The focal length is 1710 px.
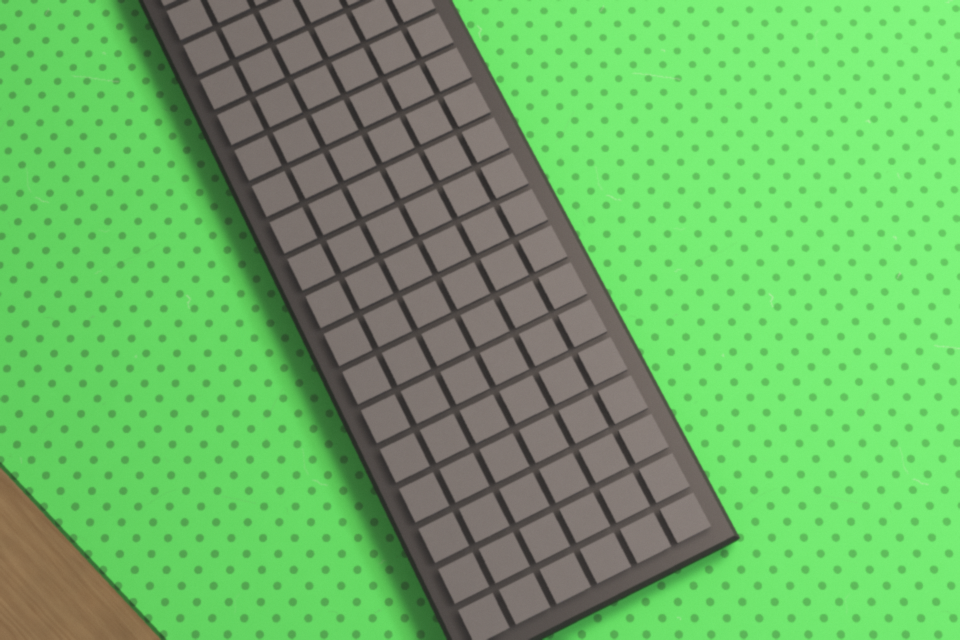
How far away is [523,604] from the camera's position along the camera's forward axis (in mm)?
716

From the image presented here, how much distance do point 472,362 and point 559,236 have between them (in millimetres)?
70

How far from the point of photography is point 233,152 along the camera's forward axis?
772 mm

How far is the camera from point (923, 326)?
2.497 feet

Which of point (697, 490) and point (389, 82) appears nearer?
point (697, 490)

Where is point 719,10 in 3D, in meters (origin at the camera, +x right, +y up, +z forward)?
(0.112, 0.145, 0.802)

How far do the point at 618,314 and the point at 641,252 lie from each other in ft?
0.121

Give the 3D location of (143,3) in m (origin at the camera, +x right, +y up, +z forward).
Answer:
(-0.155, 0.146, 0.792)

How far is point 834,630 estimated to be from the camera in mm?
728

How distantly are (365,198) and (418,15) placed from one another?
9.1 cm

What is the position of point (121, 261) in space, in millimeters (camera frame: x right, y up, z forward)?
(-162, 26, 774)

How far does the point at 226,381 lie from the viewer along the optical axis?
2.492ft

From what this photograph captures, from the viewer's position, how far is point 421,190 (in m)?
0.765

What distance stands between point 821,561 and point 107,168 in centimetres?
36.5

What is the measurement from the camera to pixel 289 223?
76.0cm

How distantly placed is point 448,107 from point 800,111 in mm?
162

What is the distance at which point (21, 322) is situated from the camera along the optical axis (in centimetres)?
76.8

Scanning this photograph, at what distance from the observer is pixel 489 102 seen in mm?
776

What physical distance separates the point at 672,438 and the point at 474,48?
0.200 metres
